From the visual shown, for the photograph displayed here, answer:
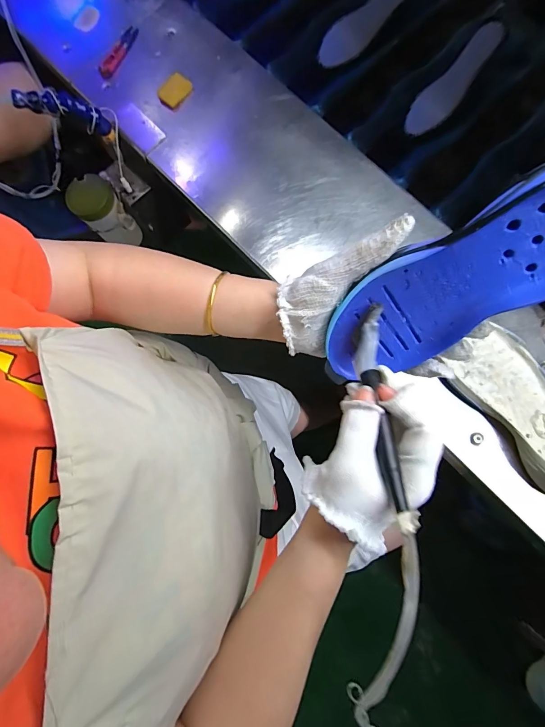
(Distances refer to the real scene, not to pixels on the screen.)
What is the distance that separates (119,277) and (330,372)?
20.3 cm

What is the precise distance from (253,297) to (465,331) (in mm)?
172

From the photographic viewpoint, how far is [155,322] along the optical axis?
0.34 m

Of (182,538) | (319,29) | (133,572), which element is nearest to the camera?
(133,572)

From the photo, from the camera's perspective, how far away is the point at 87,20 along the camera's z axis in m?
0.61

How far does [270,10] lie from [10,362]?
0.83 metres

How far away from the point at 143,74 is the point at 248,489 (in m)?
0.68

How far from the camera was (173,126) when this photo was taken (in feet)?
1.90

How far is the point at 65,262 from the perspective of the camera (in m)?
0.29

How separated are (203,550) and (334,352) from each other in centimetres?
18.3

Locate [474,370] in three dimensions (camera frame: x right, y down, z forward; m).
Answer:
(0.264, 0.010, 0.471)

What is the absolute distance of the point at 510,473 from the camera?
18.78 inches

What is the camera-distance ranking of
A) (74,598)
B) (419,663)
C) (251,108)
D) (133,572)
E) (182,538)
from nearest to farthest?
(74,598)
(133,572)
(182,538)
(251,108)
(419,663)

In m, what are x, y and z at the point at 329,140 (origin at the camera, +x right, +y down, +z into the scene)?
(0.088, -0.346, 0.558)

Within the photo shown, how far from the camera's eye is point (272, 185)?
55.3 cm

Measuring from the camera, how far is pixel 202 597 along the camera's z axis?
224 mm

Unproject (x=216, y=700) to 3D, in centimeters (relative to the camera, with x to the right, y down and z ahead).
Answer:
(-3.8, 23.0, 24.6)

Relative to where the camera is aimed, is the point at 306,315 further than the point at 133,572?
Yes

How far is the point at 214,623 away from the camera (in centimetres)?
23.5

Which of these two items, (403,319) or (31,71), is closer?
(403,319)

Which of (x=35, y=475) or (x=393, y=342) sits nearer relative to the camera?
(x=35, y=475)

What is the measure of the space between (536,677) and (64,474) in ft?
2.50

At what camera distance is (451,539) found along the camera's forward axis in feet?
3.86
